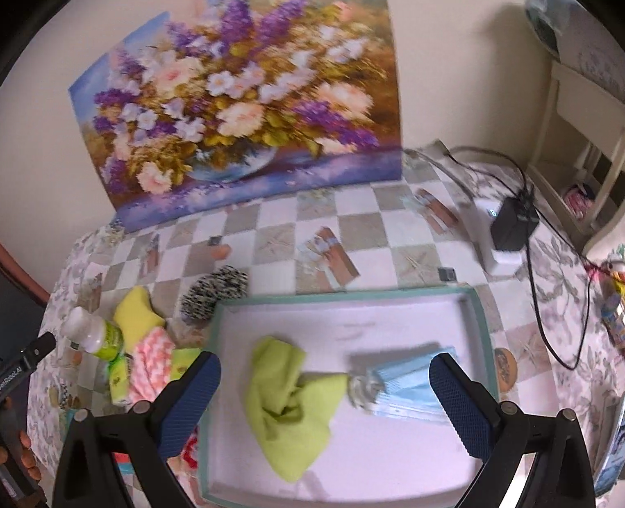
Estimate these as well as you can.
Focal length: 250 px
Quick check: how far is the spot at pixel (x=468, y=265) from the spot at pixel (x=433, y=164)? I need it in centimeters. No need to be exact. approximately 22 cm
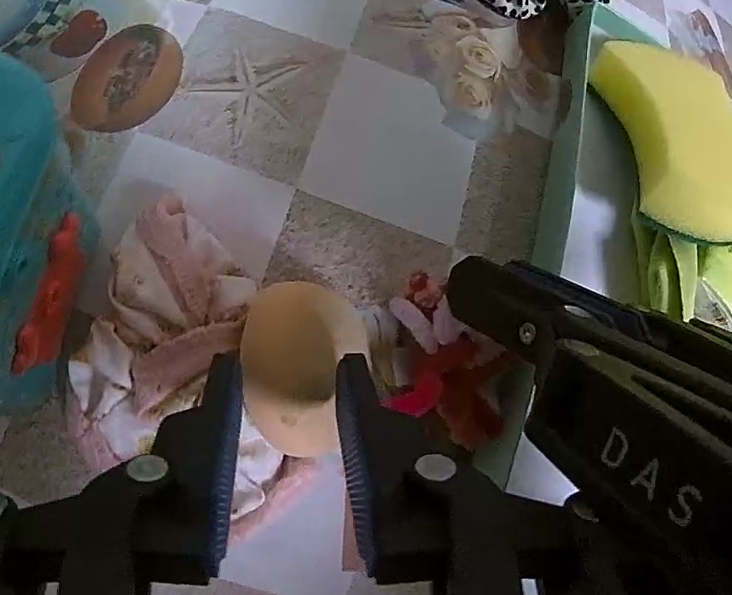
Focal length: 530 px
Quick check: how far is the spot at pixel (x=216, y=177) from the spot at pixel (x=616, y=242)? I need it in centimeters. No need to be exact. approximately 17 cm
